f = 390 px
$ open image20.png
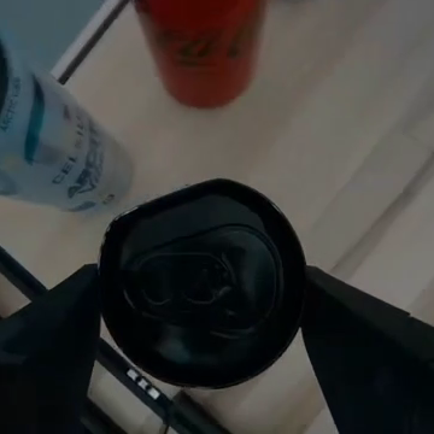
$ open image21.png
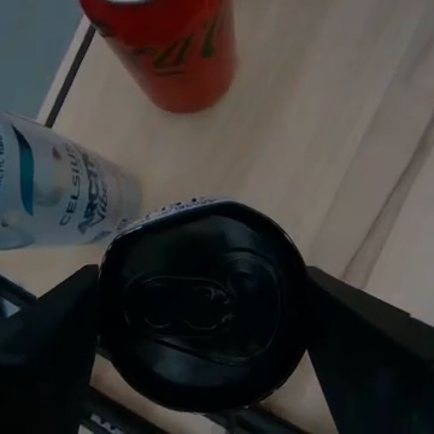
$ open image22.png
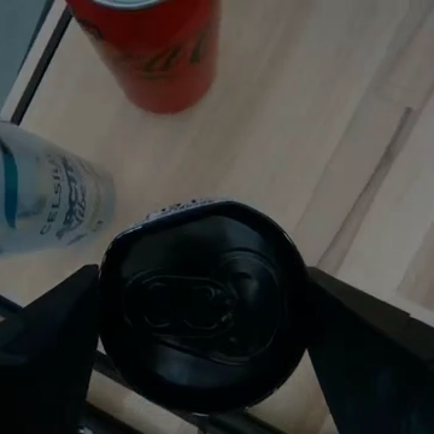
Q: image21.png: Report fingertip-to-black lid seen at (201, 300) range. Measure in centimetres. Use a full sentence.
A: The separation between the fingertips and the black lid seen at (201, 300) measures 1 centimeter.
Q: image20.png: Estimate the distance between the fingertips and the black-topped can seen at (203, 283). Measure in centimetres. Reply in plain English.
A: Distance from the fingertips to the black-topped can seen at (203, 283): 1 centimeter.
